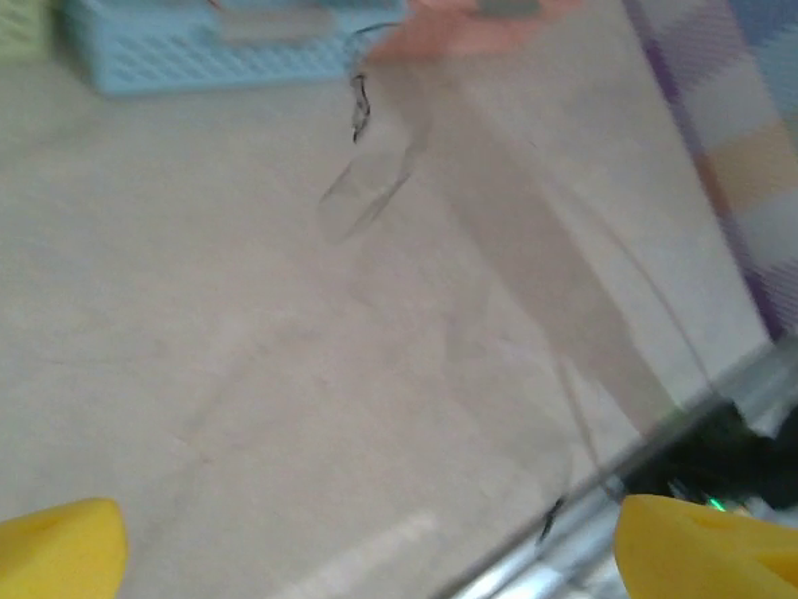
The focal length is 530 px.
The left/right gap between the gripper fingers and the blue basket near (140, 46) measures 12.6 centimetres to the left.
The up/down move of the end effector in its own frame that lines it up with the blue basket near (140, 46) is 8.4 centimetres up.
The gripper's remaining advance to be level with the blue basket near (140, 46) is 26.6 centimetres.
